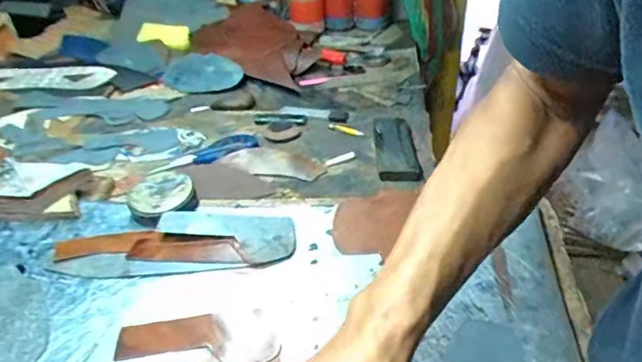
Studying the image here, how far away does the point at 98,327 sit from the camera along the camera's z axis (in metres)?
0.49

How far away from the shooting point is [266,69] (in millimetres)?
1008

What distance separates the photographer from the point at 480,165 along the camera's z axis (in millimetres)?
362

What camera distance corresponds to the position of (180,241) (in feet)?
1.83

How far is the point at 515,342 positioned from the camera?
428 mm

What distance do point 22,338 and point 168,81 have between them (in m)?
0.60

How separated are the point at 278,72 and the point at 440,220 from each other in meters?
0.72

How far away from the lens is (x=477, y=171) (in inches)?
14.21

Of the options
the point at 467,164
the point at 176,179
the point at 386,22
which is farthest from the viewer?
the point at 386,22

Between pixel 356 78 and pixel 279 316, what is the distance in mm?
601

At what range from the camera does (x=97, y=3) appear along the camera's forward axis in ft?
4.26

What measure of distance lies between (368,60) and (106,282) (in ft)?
2.22

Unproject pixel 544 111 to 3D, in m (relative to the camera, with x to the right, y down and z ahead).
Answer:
(0.157, -0.049, 0.363)

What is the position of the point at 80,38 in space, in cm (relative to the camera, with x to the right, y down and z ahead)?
(-51.4, -30.3, 110.8)

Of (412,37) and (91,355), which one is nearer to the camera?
(91,355)

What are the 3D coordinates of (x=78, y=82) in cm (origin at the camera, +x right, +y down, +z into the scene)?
(-43.7, -17.7, 93.6)

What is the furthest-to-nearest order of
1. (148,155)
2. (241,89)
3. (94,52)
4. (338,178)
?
(94,52) → (241,89) → (148,155) → (338,178)

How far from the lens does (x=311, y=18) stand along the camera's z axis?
1139 mm

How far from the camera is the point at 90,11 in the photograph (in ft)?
4.13

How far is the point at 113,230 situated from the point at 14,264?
4.09 inches

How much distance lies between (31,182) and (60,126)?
0.744 feet

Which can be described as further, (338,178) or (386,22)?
(386,22)

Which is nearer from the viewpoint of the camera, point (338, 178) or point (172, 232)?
point (172, 232)
